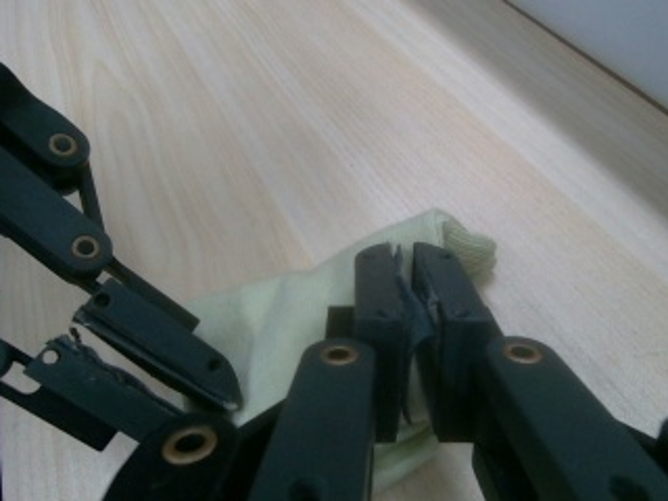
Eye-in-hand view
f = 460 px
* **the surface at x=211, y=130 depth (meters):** 0.199
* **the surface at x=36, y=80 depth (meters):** 0.252
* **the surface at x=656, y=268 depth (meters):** 0.125
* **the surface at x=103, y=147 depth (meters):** 0.210
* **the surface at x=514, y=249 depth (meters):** 0.138
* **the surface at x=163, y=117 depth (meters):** 0.211
